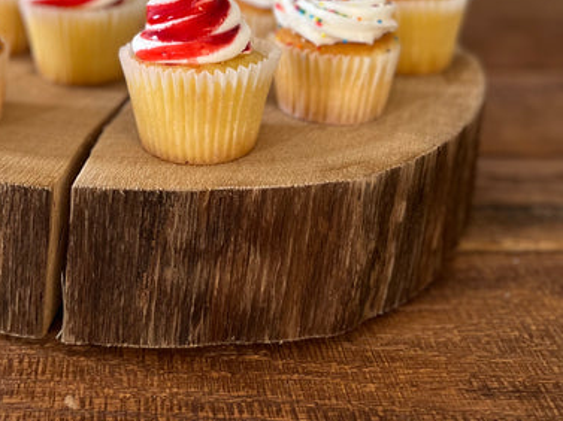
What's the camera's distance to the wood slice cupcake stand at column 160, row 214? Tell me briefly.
Estimated at 695 millimetres.
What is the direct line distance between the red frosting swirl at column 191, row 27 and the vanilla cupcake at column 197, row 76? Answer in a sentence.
That's roughly 23 millimetres.
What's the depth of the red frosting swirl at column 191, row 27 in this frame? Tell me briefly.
Close to 730 millimetres.
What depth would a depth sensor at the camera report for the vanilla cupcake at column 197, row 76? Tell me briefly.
Roughly 726 millimetres from the viewpoint.
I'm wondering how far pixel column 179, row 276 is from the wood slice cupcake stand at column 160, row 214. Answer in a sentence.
My estimate is 31 millimetres.
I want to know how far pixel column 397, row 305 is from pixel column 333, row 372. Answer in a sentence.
The distance is about 64 millimetres.
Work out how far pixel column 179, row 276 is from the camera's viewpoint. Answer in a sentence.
I'd say 702 millimetres.
